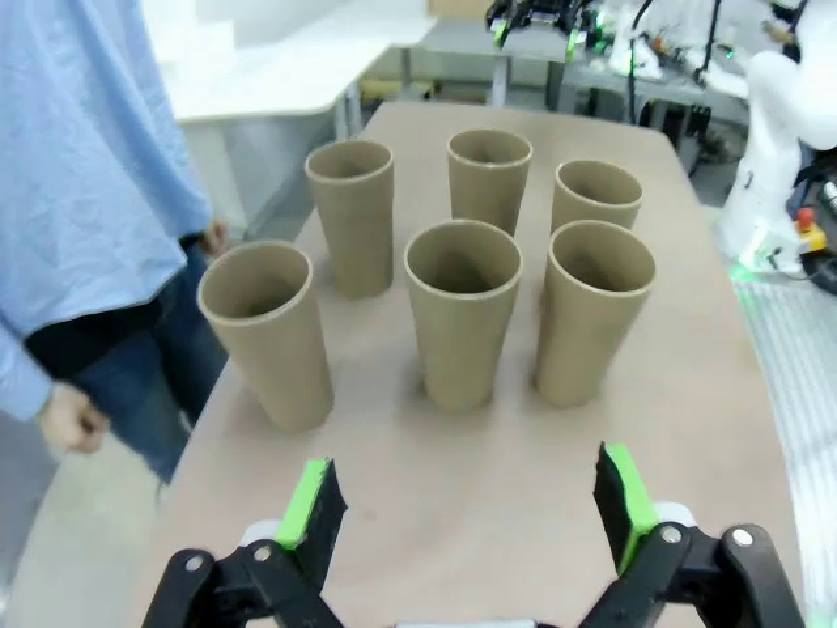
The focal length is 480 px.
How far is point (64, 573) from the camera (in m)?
1.02
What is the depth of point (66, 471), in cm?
127.5
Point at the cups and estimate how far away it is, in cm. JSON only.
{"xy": [461, 315], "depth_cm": 32.1}
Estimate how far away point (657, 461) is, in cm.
38.5
